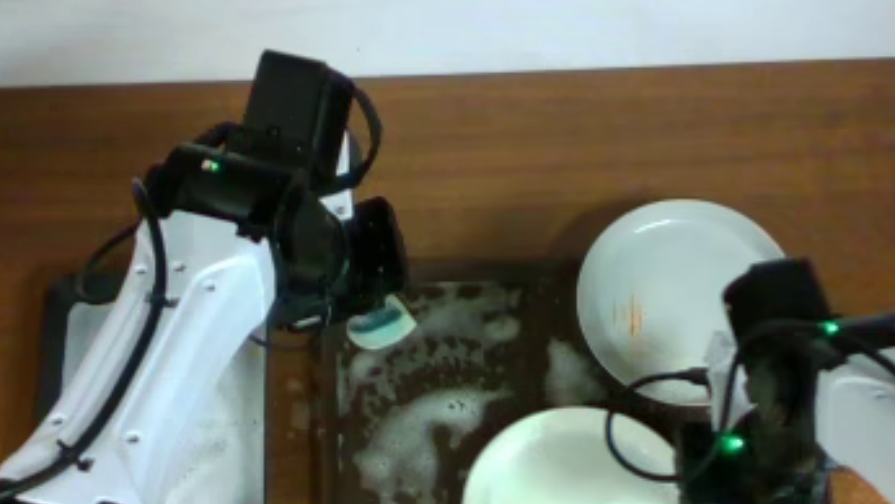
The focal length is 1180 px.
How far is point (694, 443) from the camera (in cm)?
81.8
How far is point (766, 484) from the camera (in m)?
0.784
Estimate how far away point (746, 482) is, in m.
0.794
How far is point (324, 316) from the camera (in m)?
0.789
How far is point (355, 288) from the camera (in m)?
0.775
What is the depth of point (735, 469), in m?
0.795
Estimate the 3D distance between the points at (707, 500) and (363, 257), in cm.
28.3
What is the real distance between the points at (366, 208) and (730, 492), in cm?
31.3
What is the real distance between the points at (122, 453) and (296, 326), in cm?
30.7
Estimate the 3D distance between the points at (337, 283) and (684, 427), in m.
0.261
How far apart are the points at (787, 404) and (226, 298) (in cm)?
31.7
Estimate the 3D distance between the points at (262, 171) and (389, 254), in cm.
17.3
